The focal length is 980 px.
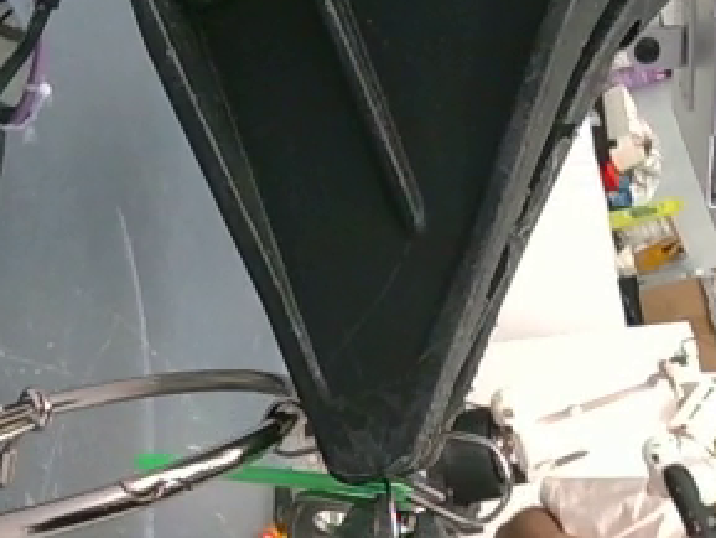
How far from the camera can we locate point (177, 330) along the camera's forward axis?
0.672 meters

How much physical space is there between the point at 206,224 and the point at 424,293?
2.088 feet

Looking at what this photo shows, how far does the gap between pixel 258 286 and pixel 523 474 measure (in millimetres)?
920

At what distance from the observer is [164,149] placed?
72.3 centimetres

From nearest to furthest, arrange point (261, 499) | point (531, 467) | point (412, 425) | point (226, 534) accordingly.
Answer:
point (412, 425), point (226, 534), point (261, 499), point (531, 467)

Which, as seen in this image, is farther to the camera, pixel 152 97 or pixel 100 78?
pixel 152 97

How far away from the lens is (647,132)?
2474mm

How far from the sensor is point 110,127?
664 mm

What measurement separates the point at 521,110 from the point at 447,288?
2.5 cm

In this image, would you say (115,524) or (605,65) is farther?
(115,524)

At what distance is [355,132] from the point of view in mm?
136

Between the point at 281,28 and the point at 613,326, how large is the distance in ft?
7.014

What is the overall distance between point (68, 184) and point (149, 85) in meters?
0.155

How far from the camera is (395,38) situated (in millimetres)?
136

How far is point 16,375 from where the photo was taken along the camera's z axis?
0.506 meters

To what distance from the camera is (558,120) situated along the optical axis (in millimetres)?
148

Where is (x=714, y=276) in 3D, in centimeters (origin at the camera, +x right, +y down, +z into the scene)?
(83.2, 1.7, 225.0)

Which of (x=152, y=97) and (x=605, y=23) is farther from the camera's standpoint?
(x=152, y=97)

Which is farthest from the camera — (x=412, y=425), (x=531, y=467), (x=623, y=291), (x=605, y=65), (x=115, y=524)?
(x=623, y=291)

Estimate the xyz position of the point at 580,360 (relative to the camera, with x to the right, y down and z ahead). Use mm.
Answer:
(492, 202, 2122)

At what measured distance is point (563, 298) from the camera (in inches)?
89.09

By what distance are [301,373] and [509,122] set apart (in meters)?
0.043

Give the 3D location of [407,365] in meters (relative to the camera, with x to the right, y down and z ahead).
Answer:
(0.007, 0.013, 0.131)
